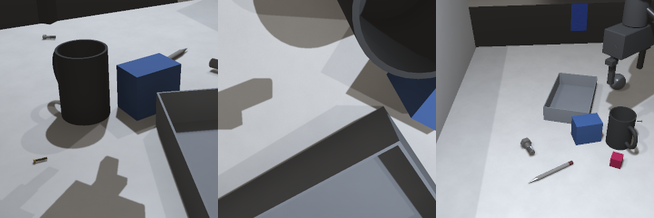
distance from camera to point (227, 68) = 26.9 cm
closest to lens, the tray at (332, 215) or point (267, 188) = Point (267, 188)
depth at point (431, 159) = 32.6 cm
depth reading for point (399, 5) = 25.6 cm
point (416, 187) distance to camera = 33.6 cm
